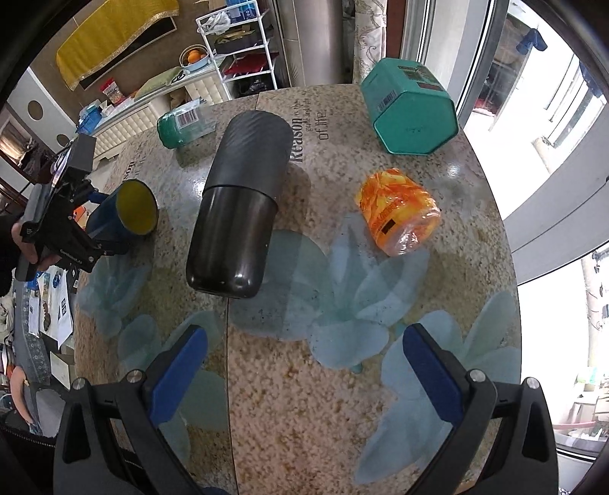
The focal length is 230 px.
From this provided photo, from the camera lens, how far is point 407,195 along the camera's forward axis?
167 millimetres

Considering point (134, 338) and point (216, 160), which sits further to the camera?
point (134, 338)

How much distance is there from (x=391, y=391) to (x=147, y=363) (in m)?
0.27

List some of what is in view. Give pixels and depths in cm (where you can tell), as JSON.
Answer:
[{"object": "green-capped clear jar", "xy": [182, 126]}, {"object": "large black cylinder", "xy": [236, 205], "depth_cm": 17.7}, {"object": "teal hexagonal tin", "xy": [409, 110], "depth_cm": 18.8}, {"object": "orange packet", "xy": [398, 211], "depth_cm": 16.6}, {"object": "cup", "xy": [126, 213], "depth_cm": 21.2}]

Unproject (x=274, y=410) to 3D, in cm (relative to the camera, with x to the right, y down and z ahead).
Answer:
(-3.0, 14.3, 18.6)

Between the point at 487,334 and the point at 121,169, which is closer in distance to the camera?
the point at 487,334

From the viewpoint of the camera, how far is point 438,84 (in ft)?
0.55

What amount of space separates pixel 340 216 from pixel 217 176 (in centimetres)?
12.8

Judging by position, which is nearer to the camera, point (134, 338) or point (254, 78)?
point (134, 338)

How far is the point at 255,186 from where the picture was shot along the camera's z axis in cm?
18.3

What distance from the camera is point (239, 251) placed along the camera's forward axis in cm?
17.5

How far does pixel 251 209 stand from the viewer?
182mm

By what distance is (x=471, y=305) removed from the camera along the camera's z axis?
0.638 ft

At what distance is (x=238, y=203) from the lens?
17.7 centimetres

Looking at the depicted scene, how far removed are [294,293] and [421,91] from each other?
0.781ft

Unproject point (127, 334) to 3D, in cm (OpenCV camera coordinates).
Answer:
(-23.0, 9.8, 22.4)

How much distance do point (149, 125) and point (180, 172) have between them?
5.687 ft

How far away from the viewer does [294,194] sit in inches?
9.97
